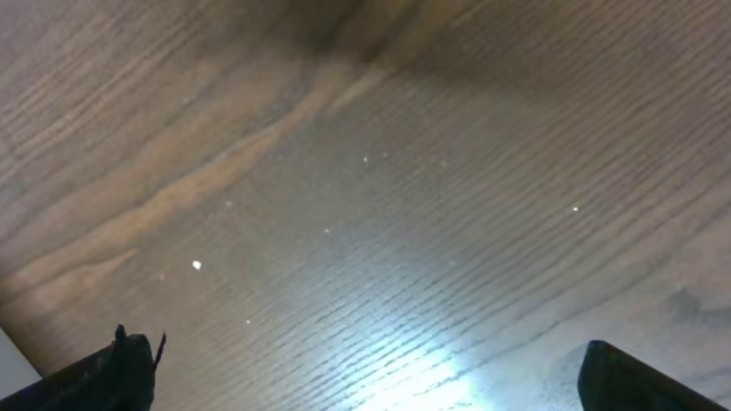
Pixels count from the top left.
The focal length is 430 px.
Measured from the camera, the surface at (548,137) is 22.4 cm away.
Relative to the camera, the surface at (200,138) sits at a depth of 24.2 cm.
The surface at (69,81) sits 24.6 cm from the camera.
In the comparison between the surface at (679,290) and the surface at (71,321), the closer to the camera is the surface at (679,290).
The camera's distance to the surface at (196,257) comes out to 24.9 cm.
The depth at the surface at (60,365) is 26.5 cm.
